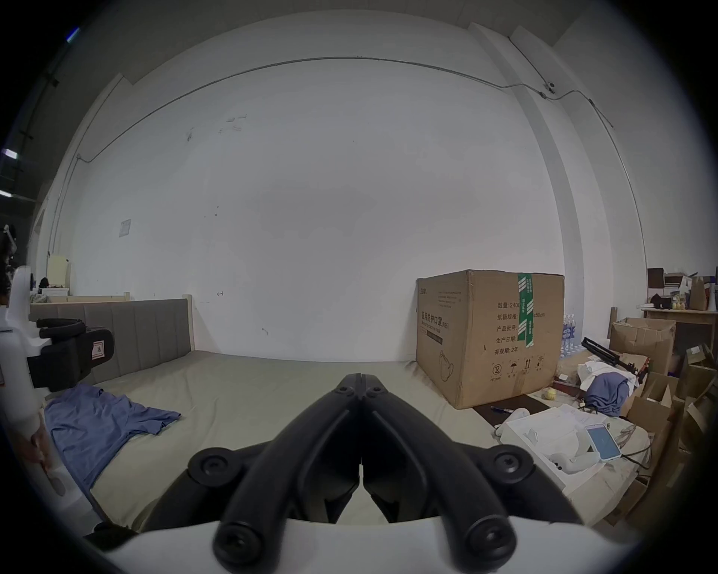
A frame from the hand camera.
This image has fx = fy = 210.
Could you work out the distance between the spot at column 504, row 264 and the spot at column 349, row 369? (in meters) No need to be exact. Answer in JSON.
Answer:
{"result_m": 1.3}
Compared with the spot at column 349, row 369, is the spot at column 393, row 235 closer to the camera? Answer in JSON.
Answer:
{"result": false}
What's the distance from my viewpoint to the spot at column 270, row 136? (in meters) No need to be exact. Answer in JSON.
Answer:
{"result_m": 1.2}
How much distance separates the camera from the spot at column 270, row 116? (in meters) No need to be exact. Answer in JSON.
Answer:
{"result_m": 1.2}
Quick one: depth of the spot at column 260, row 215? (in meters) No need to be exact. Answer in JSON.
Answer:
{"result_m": 1.2}
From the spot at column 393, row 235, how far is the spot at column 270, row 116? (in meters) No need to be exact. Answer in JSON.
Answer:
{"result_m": 1.4}
